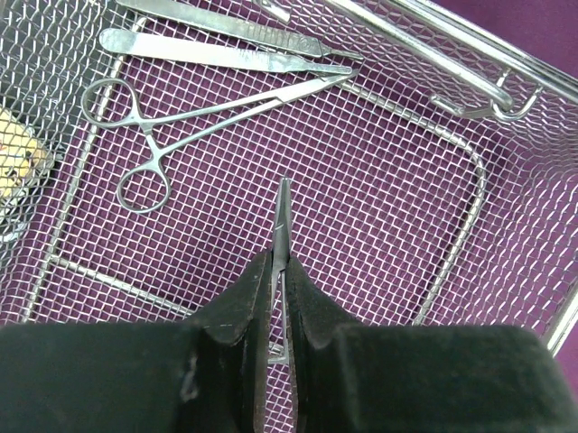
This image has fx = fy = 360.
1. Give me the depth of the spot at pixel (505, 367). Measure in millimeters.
31mm
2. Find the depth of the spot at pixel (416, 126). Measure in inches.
7.6in
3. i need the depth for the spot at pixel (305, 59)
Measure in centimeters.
18.4cm
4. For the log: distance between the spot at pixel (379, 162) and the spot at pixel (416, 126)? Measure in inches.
1.1in
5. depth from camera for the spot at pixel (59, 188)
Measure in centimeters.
19.1cm
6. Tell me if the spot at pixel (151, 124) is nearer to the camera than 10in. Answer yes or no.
Yes
